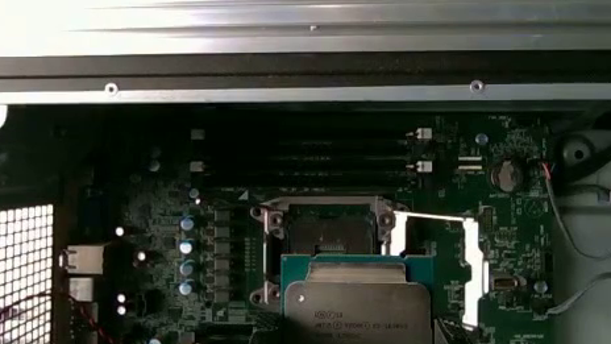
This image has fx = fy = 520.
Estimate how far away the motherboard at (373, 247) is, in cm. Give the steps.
Physical size ≈ 27.0 cm
Endpoints: (132, 249), (549, 247)
Apparent size = √((549 - 132)² + (249 - 247)²) = 417 px
Distance from the camera = focal length · physical size / apparent size = 520 · 27.0 / 417 = 33.7 cm
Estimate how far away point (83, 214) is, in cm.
33.4
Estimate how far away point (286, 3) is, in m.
0.371
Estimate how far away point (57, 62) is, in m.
0.199
